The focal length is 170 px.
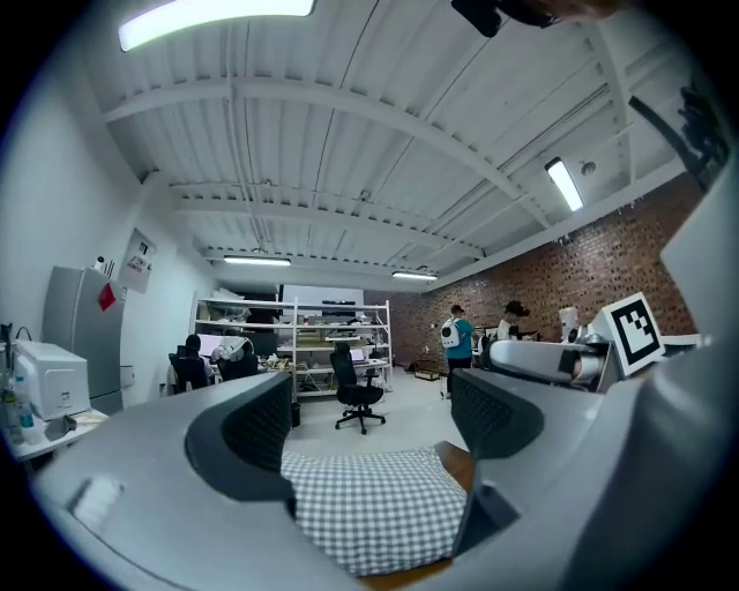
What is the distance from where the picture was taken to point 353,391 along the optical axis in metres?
1.72
